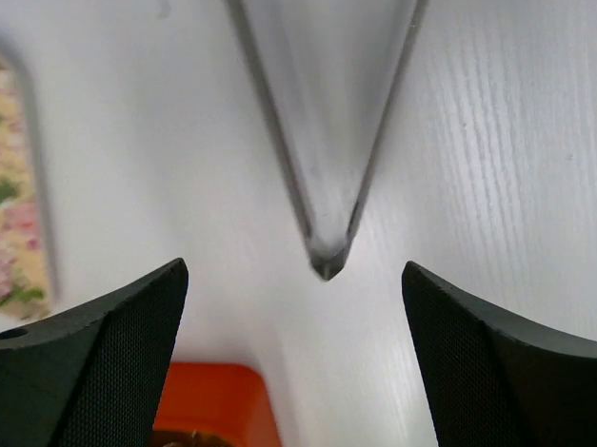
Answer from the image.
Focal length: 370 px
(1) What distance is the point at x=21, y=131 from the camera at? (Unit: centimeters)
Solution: Close to 23.0 cm.
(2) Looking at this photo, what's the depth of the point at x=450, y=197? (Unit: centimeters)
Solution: I'd estimate 20.3 cm.
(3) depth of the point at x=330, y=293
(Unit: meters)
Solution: About 0.246 m from the camera.
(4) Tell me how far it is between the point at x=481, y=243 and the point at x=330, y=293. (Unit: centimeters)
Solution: Close to 9.6 cm.
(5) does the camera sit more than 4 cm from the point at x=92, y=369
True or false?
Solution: true
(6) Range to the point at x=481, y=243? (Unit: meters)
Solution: Roughly 0.213 m.
